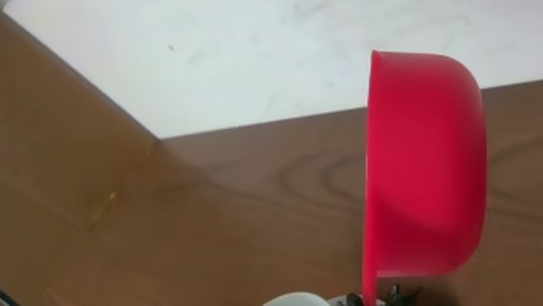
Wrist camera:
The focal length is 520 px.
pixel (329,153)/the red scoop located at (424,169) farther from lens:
Pixel (329,153)
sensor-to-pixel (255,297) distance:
532 millimetres
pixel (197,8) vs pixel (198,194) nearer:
Pixel (197,8)
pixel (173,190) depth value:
874 millimetres
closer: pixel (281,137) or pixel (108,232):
Pixel (281,137)
